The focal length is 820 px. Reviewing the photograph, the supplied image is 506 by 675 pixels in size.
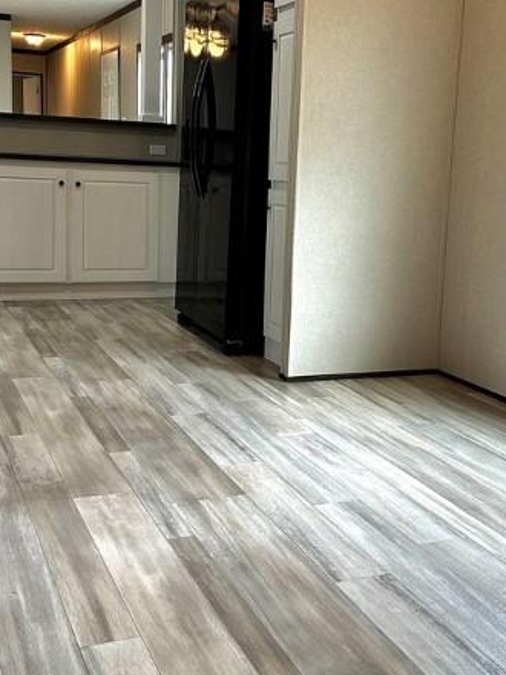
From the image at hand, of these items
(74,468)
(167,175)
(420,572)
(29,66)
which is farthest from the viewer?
(29,66)

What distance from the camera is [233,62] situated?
3798mm

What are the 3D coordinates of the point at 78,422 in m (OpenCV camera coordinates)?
(-0.61, 0.29, 2.91)

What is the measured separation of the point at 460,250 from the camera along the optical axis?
3604 millimetres

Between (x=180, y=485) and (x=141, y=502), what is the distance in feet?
0.54

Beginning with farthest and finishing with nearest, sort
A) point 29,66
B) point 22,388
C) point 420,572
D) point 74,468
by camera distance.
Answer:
point 29,66, point 22,388, point 74,468, point 420,572

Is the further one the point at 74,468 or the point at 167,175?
the point at 167,175

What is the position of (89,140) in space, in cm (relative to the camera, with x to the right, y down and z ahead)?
(-105, -127, 526)

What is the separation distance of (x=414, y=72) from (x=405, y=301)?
1.01 m

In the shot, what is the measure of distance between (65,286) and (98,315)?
0.53 m

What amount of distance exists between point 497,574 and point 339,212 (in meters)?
1.91

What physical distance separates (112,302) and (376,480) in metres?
3.14

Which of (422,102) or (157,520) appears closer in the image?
(157,520)

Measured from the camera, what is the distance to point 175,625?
5.54ft

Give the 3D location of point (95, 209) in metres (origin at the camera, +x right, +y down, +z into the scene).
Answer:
(-0.99, -0.81, 5.19)

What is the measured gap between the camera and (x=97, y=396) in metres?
3.22

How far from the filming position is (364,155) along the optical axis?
11.4ft

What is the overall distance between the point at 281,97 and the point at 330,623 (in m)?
2.47

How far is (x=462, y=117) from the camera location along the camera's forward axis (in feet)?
11.6

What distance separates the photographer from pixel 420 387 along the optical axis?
141 inches

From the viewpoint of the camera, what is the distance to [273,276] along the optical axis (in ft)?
12.3

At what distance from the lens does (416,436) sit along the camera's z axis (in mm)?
2920

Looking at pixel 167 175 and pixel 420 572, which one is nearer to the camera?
pixel 420 572
